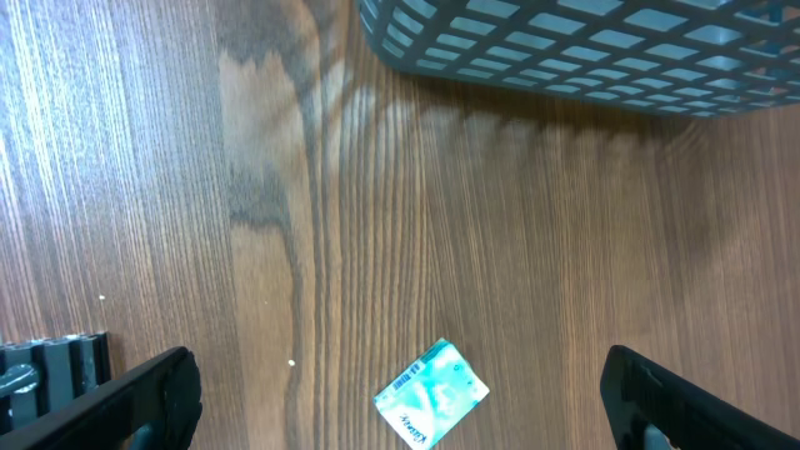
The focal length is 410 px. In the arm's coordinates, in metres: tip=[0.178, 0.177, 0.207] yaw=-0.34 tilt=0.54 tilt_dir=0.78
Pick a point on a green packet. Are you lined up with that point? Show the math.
Green packet: at (438, 391)
Going straight down, the gripper lands at: (324, 275)
Gap right in the picture ≈ 0.086 m
Gap up in the picture ≈ -0.086 m
Picture right, in the arm's axes = (cos(yaw), sin(yaw)) = (cos(-0.34), sin(-0.34)) = (0.943, -0.333)
Picture up, in the arm's axes = (-sin(yaw), cos(yaw)) = (0.333, 0.943)
Move = gap right × picture right + gap up × picture up = 0.086 × (0.943, -0.333) + (-0.086) × (0.333, 0.943) = (0.052, -0.110) m
New position = tip + move = (0.178, 0.177) + (0.052, -0.110) = (0.230, 0.067) m
Distance to move = √(0.052² + (-0.110)²) = 0.122 m
Lined up (within 0.02 m)? 0.122 ≥ 0.02, so no
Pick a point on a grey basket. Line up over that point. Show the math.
Grey basket: at (663, 56)
Going straight down, the gripper lands at: (324, 275)
Gap right in the picture ≈ 0.172 m
Gap up in the picture ≈ 0.133 m
Picture right, in the arm's axes = (cos(yaw), sin(yaw)) = (cos(-0.34), sin(-0.34)) = (0.943, -0.333)
Picture up, in the arm's axes = (-sin(yaw), cos(yaw)) = (0.333, 0.943)
Move = gap right × picture right + gap up × picture up = 0.172 × (0.943, -0.333) + 0.133 × (0.333, 0.943) = (0.206, 0.068) m
New position = tip + move = (0.178, 0.177) + (0.206, 0.068) = (0.384, 0.245) m
Distance to move = √(0.206² + 0.068²) = 0.217 m
Lined up before moving (within 0.02 m)? 0.217 ≥ 0.02, so no
